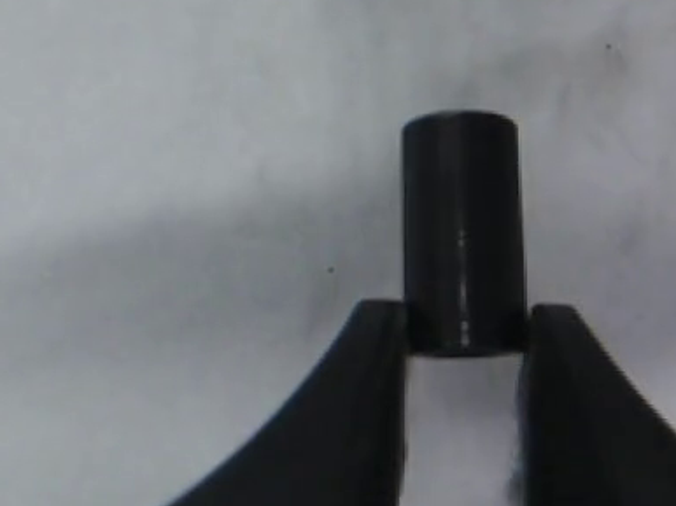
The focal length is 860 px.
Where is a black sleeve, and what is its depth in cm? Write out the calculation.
Location: (464, 224)
Opposite edges: (461, 112), (466, 355)
Size in pixels = sqrt((466 - 461)**2 + (355 - 112)**2) = 243 px
True size ~ 3.3 cm
Depth = focal length * true size / size in pixels = 860 * 3.3 / 243 = 11.7 cm
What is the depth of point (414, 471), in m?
0.17
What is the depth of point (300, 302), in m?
0.16
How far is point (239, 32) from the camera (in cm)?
15.0
